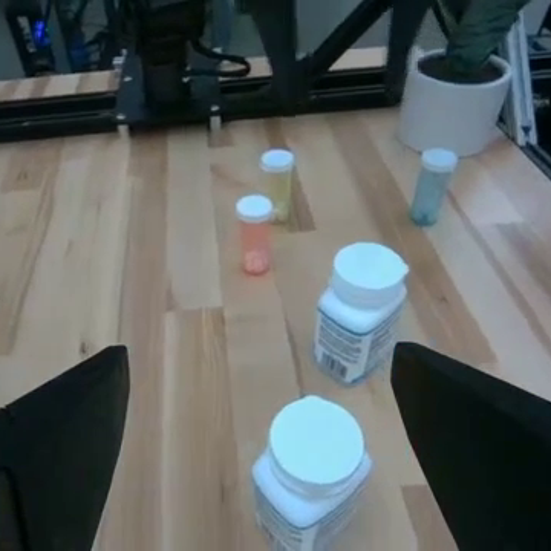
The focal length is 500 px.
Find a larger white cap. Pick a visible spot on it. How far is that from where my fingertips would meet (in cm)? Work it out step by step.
Where the fingertips would meet: at (260, 367), depth ≈ 11.0 cm
Larger white cap: at (371, 270), depth ≈ 27.8 cm
Forward = object depth - fingertip depth = 27.8 - 11.0 = 16.8 cm
Right of the fingertips ≈ 7.8 cm
Down from the fingertips ≈ -2.5 cm
Straight-line distance = √(forward² + right² + down²) = √(16.8² + 7.8² + (-2.5)²) = 18.7 cm
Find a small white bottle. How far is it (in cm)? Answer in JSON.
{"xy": [312, 467], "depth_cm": 19.8}
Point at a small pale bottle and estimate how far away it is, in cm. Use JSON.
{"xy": [256, 208], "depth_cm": 36.2}
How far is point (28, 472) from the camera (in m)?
0.06
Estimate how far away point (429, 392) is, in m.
0.09
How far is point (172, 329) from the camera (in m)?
0.36
